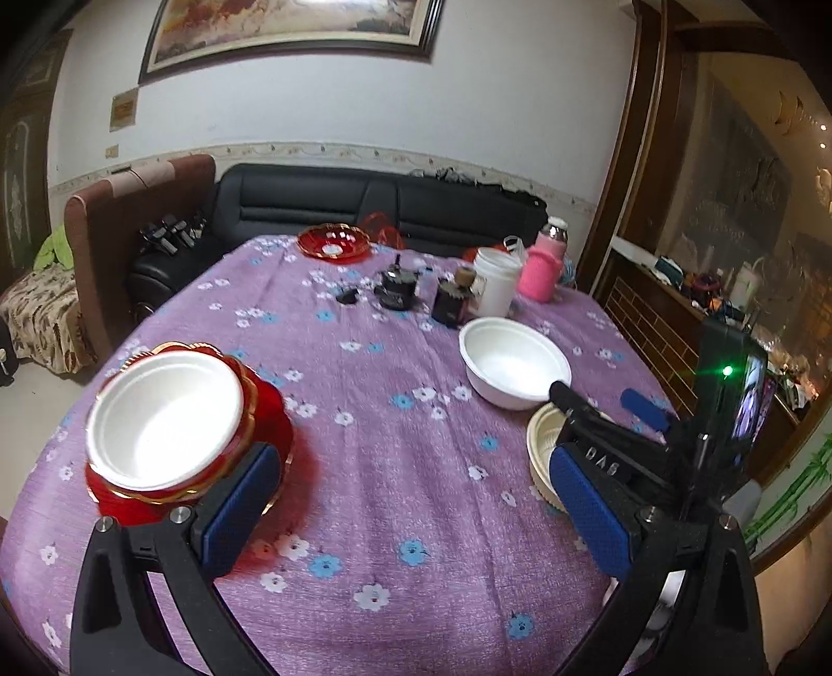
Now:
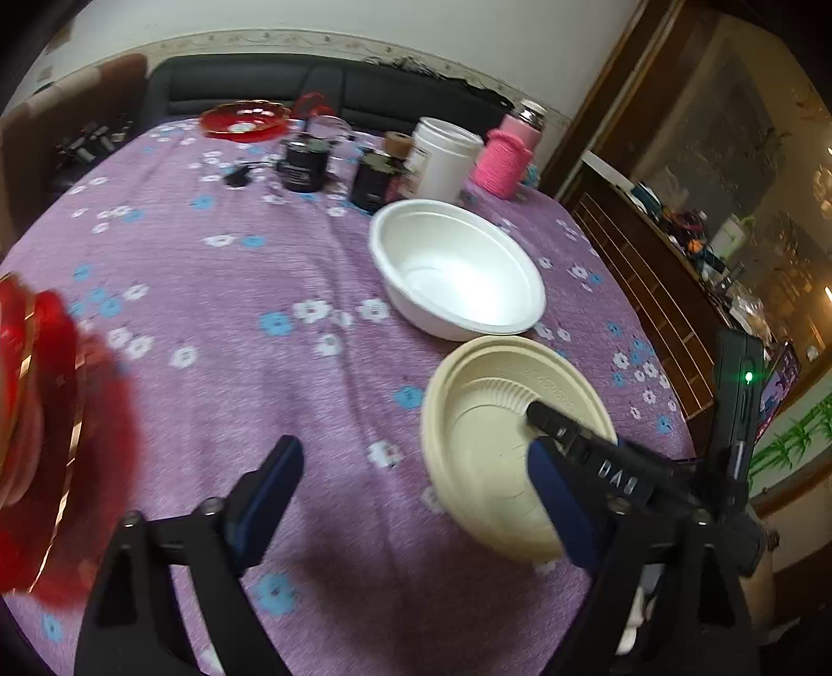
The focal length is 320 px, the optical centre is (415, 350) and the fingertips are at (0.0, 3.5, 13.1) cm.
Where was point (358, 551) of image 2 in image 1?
[463, 527]
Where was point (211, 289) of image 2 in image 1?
[354, 379]
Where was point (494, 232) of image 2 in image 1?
[536, 336]
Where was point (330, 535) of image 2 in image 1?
[447, 517]
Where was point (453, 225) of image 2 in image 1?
[509, 334]
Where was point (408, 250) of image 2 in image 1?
[481, 353]
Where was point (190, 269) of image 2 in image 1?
[333, 364]
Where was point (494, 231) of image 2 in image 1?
[535, 335]
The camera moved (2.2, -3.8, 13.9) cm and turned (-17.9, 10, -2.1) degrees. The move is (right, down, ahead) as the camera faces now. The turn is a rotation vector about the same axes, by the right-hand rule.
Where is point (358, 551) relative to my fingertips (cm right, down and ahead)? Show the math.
Match in image 1: (463, 527)
Lens distortion: large, but it mostly cancels out here
Without the rotation = (463, 527) rotated by (17.9, -10, 2.1) degrees = (400, 412)
Parallax in y = 412 - 551 = -139 px
Pixels from centre = 412 - 350 = 62 px
Depth = (focal length · move down - pixels from centre · move ahead) / parallax = (320 · (-3.8) - 62 · 13.9) / (-139) = (-1216 - 861.8) / (-139) = -2077.8 / (-139) = 14.9 cm
Right of the camera ≈ -3.2 cm
Down from the camera ≈ 11.1 cm
From the fingertips = (right, down, depth) - fingertips = (-3.2, 11.1, 14.9) - (0.0, 3.5, 13.1) = (-3.2, 7.6, 1.8) cm
Would closing now pinch that exact spot? no
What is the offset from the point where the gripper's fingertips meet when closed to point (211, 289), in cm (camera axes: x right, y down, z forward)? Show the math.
Match in image 1: (354, 379)
Lens distortion: too large to triangulate
Estimated depth ≈ 20.8 cm
Right of the camera ≈ -15.7 cm
Down from the camera ≈ -4.7 cm
From the fingertips = (right, down, depth) - fingertips = (-15.7, -4.7, 20.8) - (0.0, 3.5, 13.1) = (-15.7, -8.2, 7.7) cm
Would closing now pinch that exact spot? no
